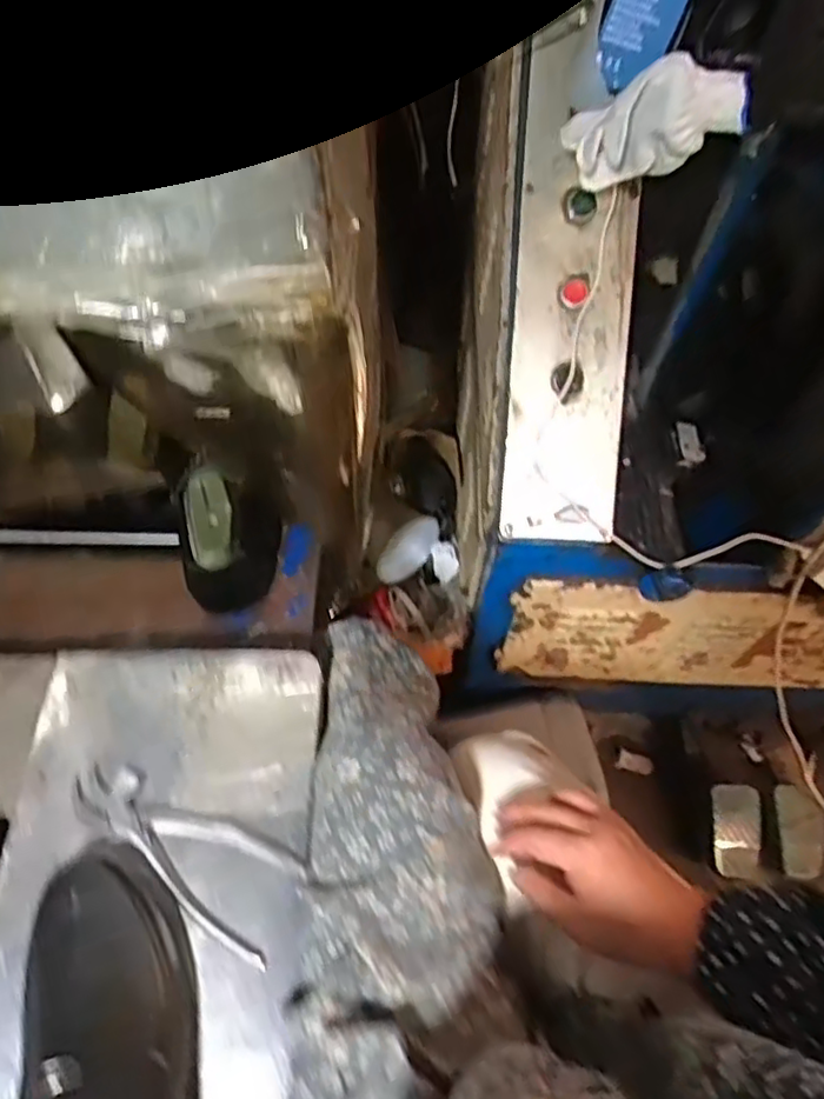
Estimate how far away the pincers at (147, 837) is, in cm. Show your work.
Edge pixels: (79, 775), (265, 970)
Real size ≈ 19.9 cm
Apparent size = √((265 − 79)² + (970 − 775)²) = 269 px
Focal length ≈ 770 px
Depth = focal length × real size ÷ apparent size = 770 × 19.9 ÷ 269 = 57.0 cm
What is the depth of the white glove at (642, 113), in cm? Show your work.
Edge pixels: (577, 168), (745, 73)
Real size ≈ 16.1 cm
Apparent size = √((745 − 577)² + (168 − 73)²) = 193 px
Depth = focal length × real size ÷ apparent size = 770 × 16.1 ÷ 193 = 64.2 cm
